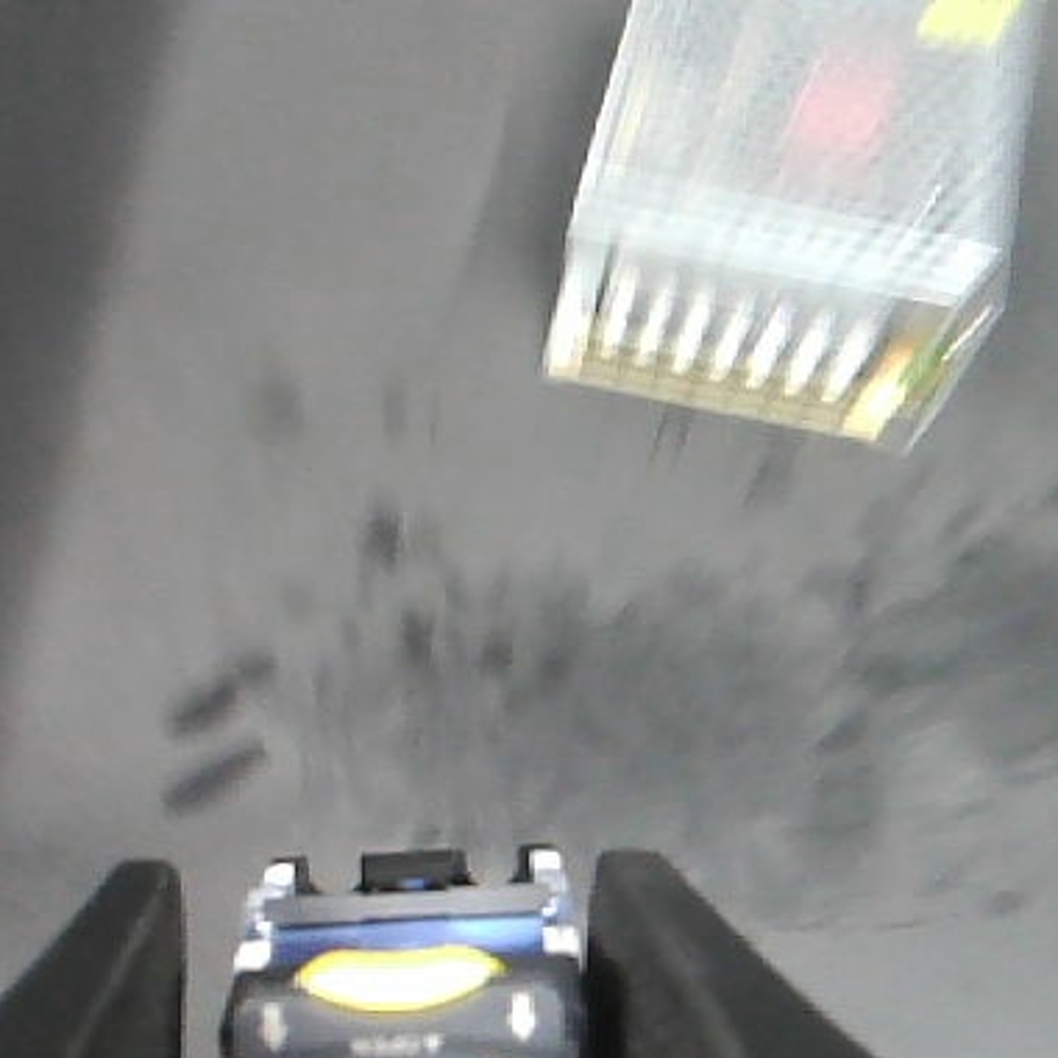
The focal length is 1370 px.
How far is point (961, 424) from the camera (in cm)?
35.4
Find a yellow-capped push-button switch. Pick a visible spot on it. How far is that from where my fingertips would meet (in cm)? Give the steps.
Where the fingertips would meet: at (393, 952), depth: about 12.0 cm
Yellow-capped push-button switch: at (427, 975), depth: about 9.5 cm
Ahead = object depth - fingertip depth = 9.5 - 12.0 = -2.5 cm
Right of the fingertips: about 0.2 cm
Down from the fingertips: about -0.5 cm
Straight-line distance = sqrt(ahead^2 + right^2 + down^2) = sqrt((-2.5)^2 + 0.2^2 + (-0.5)^2) = 2.6 cm
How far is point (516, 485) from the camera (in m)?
0.347
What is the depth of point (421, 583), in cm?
33.3
